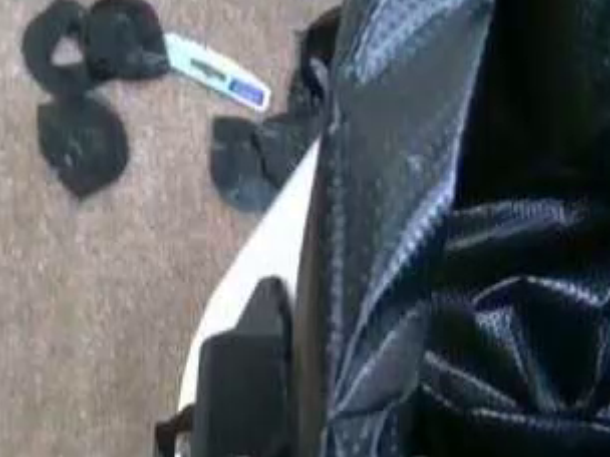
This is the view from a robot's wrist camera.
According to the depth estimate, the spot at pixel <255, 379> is 0.114 meters from the camera.
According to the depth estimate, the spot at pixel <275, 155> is 0.540 meters from the camera.
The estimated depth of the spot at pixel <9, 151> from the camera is 0.440 meters.
